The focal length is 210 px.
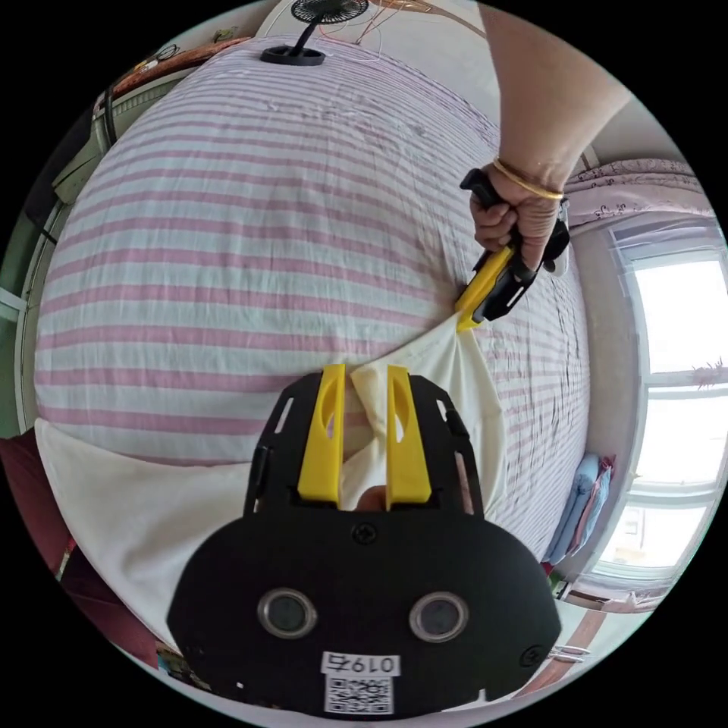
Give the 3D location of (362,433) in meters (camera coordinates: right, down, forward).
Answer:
(-0.002, 0.058, 0.188)

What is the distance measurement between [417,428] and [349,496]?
0.14m

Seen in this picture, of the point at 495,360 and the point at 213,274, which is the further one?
the point at 495,360

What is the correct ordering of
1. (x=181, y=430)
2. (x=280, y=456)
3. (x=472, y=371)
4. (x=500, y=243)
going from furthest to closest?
(x=472, y=371) > (x=500, y=243) > (x=181, y=430) > (x=280, y=456)

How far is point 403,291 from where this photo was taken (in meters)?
0.22

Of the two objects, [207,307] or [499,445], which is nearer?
[207,307]

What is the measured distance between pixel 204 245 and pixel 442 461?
0.730ft

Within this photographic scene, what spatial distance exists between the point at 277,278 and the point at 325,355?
0.08 metres

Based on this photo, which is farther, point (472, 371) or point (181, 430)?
point (472, 371)

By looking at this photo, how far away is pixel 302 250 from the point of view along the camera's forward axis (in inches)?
6.64

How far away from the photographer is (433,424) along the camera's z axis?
8.1 centimetres

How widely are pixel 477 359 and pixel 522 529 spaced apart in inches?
21.17

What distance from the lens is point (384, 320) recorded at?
0.20 meters

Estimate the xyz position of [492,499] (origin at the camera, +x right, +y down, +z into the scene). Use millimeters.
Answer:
(217, 221, 283)

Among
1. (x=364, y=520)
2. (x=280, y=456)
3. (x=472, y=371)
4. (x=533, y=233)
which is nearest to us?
(x=364, y=520)

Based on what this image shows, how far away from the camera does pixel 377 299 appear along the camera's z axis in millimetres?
202

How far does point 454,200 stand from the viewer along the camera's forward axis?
0.27 m

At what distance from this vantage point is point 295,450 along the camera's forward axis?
0.07 metres

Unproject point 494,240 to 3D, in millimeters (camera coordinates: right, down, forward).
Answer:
(142, -141, 184)

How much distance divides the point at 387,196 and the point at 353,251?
0.353 ft

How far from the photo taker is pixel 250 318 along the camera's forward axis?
0.15m

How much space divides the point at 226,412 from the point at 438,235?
1.047 ft

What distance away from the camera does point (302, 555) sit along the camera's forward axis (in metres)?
0.04
